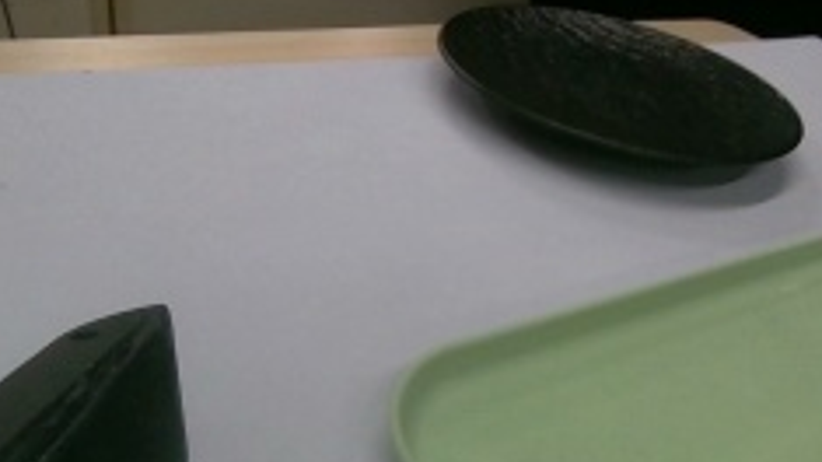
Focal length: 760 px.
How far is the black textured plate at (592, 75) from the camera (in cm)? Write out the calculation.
Real span ~ 20.6 cm
Edge pixels: (438, 40), (801, 131)
Apparent span = sqrt((801 - 438)**2 + (131 - 40)**2) = 374 px
Distance = focal length * real span / apparent span = 760 * 20.6 / 374 = 41.9 cm
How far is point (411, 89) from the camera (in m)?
0.414
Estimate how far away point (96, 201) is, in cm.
27.6
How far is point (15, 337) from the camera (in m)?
0.216
